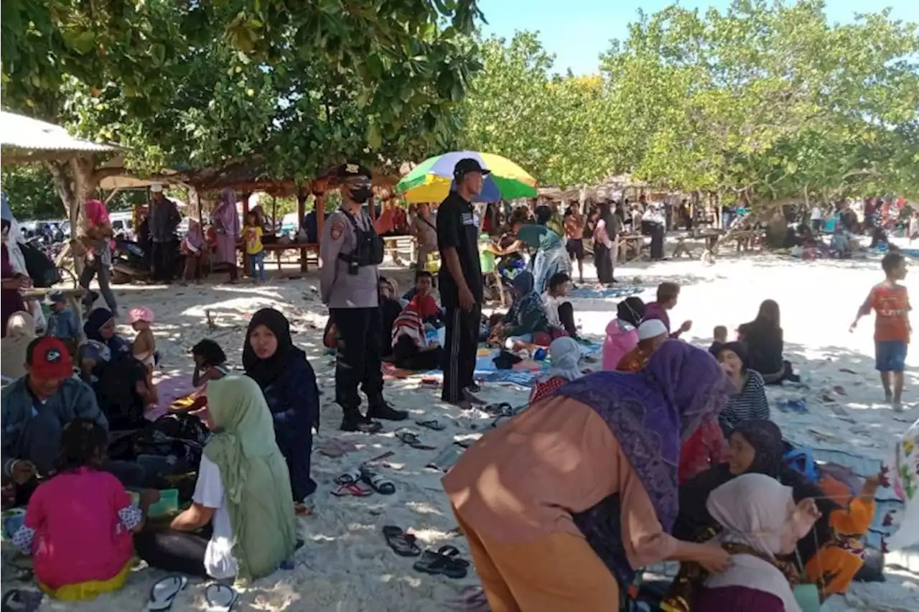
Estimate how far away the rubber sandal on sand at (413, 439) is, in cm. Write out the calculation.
Endpoints: (395, 431), (433, 449)
True span: about 28.3 cm
Span in the image = sqrt((433 - 395)^2 + (449 - 431)^2) = 42 px
Focal length: about 840 px
Distance = focal length * true span / span in the image = 840 * 28.3 / 42 = 566.0 cm
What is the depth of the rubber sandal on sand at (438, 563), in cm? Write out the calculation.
Endpoints: (418, 555), (469, 565)
True span: about 23.6 cm
Span in the image = sqrt((469 - 418)^2 + (565 - 555)^2) = 52 px
Distance = focal length * true span / span in the image = 840 * 23.6 / 52 = 381.2 cm
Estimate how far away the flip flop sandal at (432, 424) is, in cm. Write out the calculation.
Endpoints: (416, 421), (444, 429)
True span: about 21.5 cm
Span in the image = sqrt((444 - 416)^2 + (429 - 421)^2) = 29 px
Distance = focal length * true span / span in the image = 840 * 21.5 / 29 = 622.8 cm
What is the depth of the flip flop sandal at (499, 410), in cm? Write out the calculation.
Endpoints: (484, 410), (514, 409)
True span: about 23.0 cm
Span in the image = sqrt((514 - 484)^2 + (410 - 409)^2) = 30 px
Distance = focal length * true span / span in the image = 840 * 23.0 / 30 = 644.0 cm
